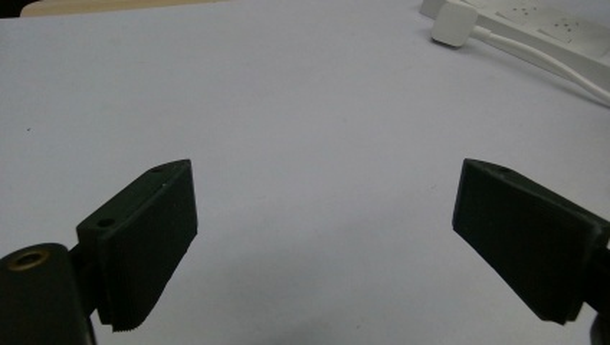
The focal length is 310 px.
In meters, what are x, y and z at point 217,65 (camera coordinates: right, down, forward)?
(-0.075, -0.093, 0.269)

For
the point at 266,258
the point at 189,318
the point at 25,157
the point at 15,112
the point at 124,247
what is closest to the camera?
the point at 124,247

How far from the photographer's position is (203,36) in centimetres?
29.8

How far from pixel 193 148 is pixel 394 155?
13.6 centimetres

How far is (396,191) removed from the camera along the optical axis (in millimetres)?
197

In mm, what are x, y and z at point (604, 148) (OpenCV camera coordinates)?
(232, -19, 241)

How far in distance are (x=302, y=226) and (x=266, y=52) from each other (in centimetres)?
18.5

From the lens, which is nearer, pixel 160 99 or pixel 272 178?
pixel 272 178

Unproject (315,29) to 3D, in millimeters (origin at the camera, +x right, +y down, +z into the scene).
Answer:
(11, -150, 325)

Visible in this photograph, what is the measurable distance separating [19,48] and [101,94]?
0.101 metres

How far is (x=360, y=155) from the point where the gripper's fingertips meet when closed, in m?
0.107

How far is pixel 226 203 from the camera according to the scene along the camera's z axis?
0.594ft

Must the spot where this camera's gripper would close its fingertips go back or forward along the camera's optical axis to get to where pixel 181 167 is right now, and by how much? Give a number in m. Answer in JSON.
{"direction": "back", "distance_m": 0.023}

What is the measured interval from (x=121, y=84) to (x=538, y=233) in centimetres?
27.3

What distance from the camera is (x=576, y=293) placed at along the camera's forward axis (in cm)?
6.7

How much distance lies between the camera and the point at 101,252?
0.061m

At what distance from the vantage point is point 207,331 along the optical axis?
0.138m

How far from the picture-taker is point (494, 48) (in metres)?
0.331

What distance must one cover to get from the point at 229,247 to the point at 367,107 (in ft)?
0.506

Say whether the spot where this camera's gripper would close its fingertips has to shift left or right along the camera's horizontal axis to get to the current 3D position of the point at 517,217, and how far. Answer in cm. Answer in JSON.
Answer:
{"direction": "right", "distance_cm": 4.5}

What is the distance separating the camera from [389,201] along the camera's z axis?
19.1 centimetres

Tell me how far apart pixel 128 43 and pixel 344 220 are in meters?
0.251

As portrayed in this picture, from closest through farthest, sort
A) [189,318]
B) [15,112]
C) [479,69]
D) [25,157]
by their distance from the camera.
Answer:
[189,318] < [25,157] < [15,112] < [479,69]

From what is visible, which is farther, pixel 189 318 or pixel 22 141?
pixel 22 141

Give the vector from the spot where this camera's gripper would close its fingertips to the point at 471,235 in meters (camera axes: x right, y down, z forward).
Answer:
(0.041, 0.017, -0.016)

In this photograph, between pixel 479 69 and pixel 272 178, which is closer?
pixel 272 178

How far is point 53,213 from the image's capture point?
16.7 cm
